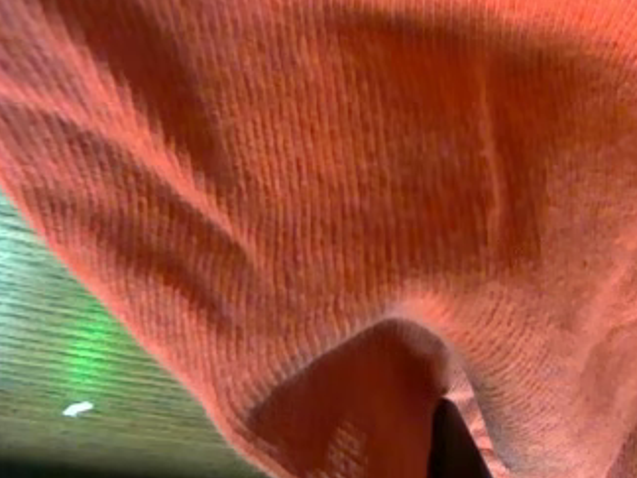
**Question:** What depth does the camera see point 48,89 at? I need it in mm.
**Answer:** about 67 mm

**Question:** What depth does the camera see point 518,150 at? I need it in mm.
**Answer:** about 69 mm

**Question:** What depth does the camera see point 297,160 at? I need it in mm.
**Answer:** about 69 mm

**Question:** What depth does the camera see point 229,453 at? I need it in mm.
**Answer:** about 127 mm

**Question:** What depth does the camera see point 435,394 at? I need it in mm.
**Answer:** about 92 mm

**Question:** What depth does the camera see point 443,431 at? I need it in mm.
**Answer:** about 80 mm

